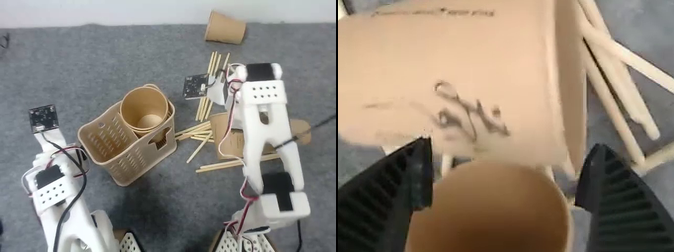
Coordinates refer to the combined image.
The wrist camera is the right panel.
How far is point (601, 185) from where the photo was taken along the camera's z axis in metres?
0.114

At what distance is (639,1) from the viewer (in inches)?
8.34

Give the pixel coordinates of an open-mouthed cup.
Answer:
(489, 232)

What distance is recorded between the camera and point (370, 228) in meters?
0.098

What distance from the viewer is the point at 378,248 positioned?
95mm

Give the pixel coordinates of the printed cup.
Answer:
(446,77)

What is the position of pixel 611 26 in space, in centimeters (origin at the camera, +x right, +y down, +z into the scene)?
(5.0, -4.7, 21.7)

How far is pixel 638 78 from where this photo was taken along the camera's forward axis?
0.772ft

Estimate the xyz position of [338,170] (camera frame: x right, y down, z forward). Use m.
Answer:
(-0.088, 0.024, 0.233)

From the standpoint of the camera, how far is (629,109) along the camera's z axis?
0.796 feet

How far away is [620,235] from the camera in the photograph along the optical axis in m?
0.099

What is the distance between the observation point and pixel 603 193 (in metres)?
0.112

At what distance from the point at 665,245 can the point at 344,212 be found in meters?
0.067
